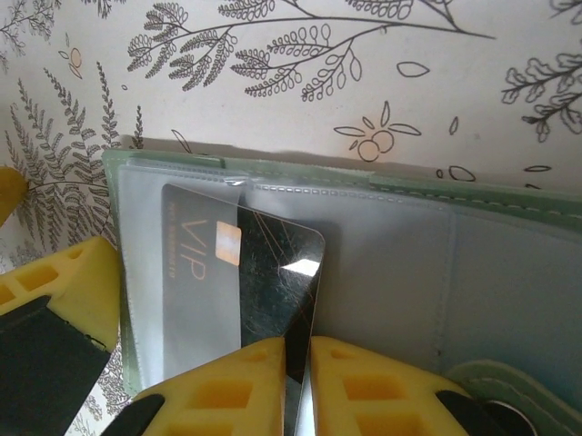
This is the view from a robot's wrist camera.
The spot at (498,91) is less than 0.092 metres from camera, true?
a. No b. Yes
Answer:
b. Yes
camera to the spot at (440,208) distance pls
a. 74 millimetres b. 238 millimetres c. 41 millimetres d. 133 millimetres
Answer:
a. 74 millimetres
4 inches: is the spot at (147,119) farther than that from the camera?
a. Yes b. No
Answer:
a. Yes
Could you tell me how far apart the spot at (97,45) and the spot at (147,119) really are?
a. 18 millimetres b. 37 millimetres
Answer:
b. 37 millimetres
